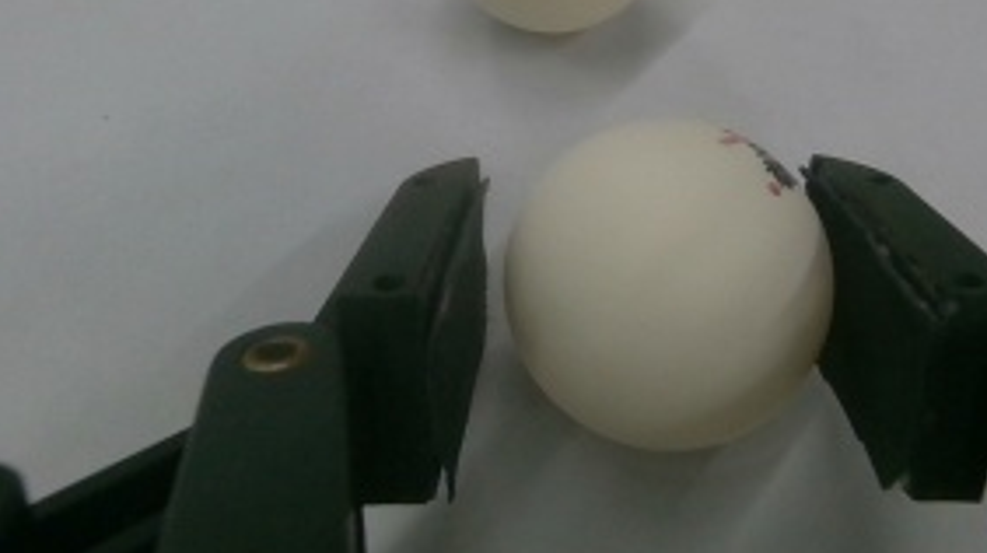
Let's figure out how wide the white ball @ (670,267) is. I need it in millimetres. A rough figure will do. Reply in plain English.
Answer: roughly 33 mm
